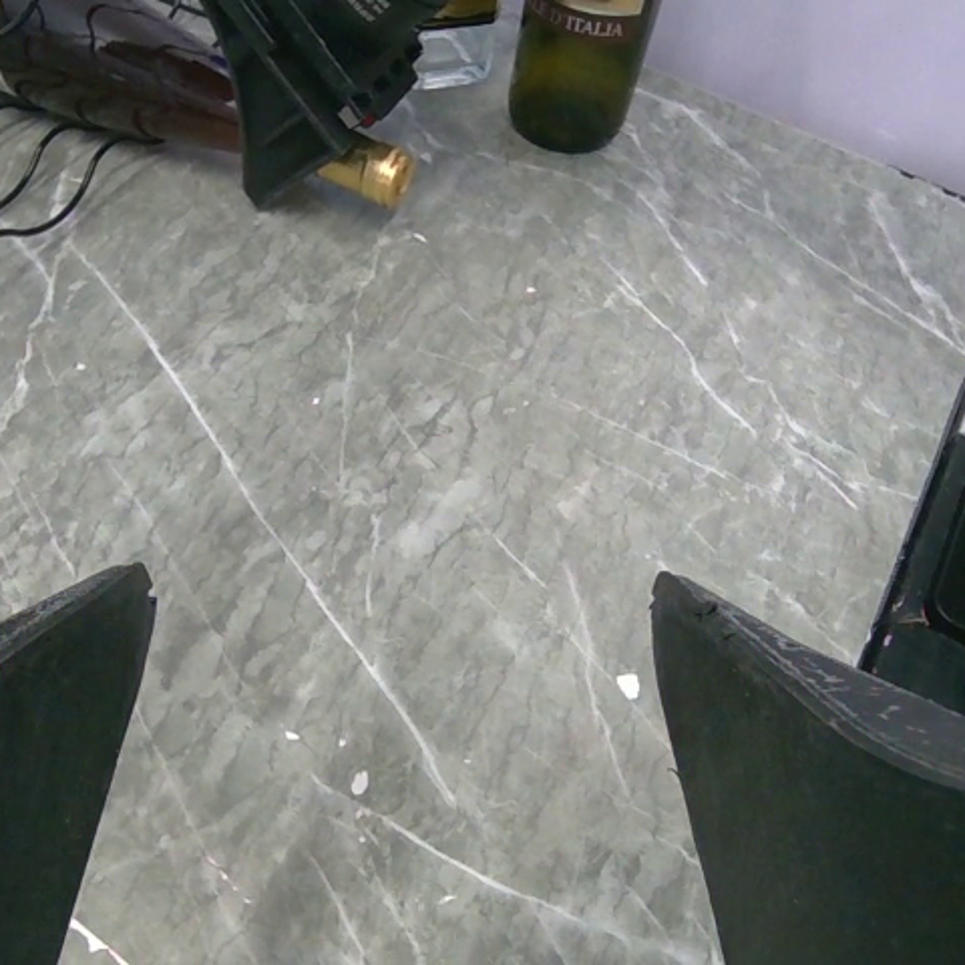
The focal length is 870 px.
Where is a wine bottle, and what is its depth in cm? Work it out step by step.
Position in the image: (582, 119)
Edges: (514, 59), (635, 80)
Apparent span = √((635 - 514)² + (80 - 59)²) = 123 px
True span ≈ 7.1 cm
Depth = focal length · true span / apparent span = 870 · 7.1 / 123 = 50.2 cm
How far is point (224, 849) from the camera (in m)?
0.278
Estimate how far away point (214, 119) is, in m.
0.431
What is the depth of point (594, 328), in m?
0.439
